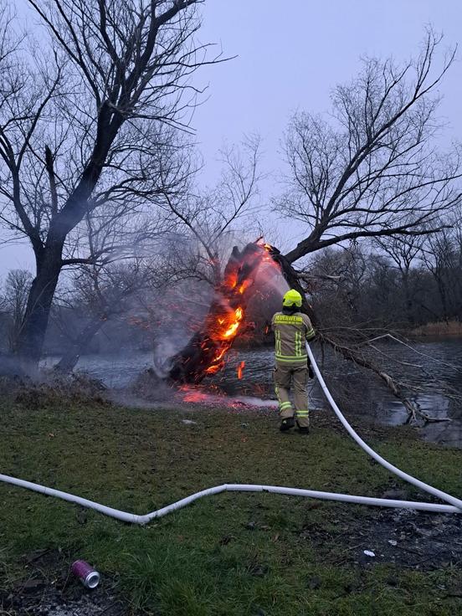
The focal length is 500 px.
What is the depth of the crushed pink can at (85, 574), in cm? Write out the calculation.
Edge pixels: (72, 562), (98, 585)
Real size ≈ 16.8 cm
Size in pixels = √((98 - 72)² + (585 - 562)²) = 35 px
Distance = focal length × real size / size in pixels = 500 × 16.8 / 35 = 240.0 cm
